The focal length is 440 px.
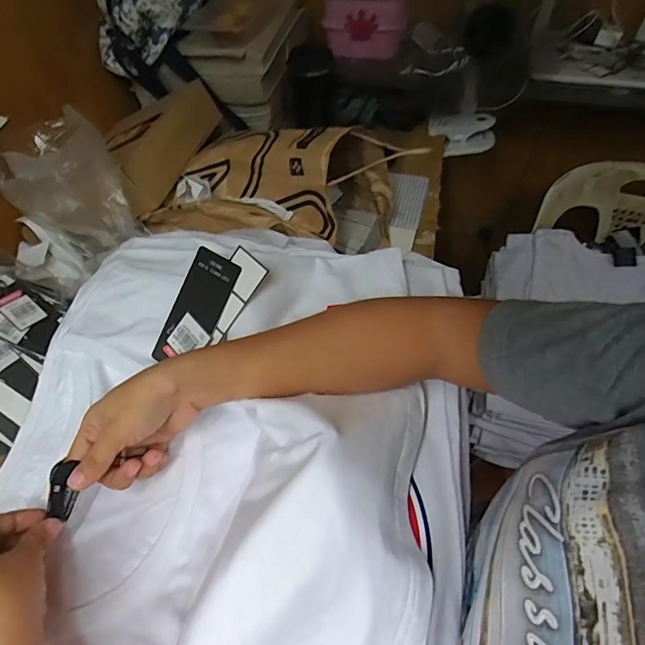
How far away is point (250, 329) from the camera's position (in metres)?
0.367

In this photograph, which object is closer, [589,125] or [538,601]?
[538,601]

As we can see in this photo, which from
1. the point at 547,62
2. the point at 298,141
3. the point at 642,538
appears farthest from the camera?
the point at 547,62

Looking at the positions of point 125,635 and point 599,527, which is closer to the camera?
point 599,527

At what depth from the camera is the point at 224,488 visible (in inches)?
13.74

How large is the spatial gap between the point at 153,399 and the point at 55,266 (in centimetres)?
44.4

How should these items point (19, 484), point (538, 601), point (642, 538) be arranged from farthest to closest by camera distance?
point (19, 484) > point (538, 601) > point (642, 538)

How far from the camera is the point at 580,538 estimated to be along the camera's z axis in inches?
8.48

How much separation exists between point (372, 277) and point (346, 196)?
34.2cm

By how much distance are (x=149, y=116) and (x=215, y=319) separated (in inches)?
21.01

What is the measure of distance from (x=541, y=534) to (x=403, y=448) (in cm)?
12.0

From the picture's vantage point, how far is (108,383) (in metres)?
0.378

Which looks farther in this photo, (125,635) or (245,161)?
(245,161)

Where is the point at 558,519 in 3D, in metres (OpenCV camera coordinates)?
(0.121, 0.102, 0.227)

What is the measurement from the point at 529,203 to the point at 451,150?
17.59 inches

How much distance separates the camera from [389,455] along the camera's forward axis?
319 mm

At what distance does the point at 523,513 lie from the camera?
25.0 centimetres

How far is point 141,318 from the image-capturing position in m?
0.399

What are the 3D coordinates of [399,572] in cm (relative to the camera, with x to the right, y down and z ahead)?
(5.0, 16.2, 28.5)

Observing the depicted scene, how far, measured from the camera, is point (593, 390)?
0.813ft

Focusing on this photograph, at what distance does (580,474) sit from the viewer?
0.747 feet

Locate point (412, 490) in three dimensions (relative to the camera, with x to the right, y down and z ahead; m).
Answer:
(0.073, 0.135, 0.356)

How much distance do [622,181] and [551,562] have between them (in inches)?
39.11
